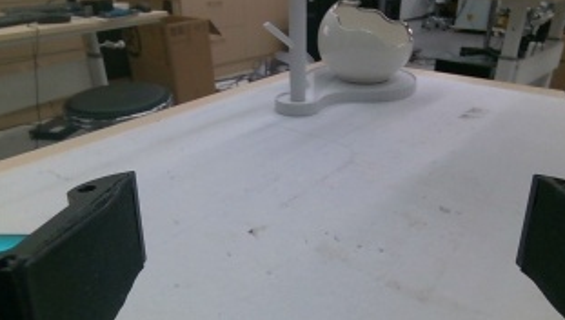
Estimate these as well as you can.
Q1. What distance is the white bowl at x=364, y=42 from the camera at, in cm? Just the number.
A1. 51.7

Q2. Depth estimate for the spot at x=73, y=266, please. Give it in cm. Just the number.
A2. 6.2

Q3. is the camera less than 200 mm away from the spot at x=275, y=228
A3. nope

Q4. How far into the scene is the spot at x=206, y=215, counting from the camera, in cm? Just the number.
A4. 29.9

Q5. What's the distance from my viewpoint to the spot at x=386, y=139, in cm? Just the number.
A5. 42.1

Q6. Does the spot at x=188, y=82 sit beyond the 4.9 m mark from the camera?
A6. nope

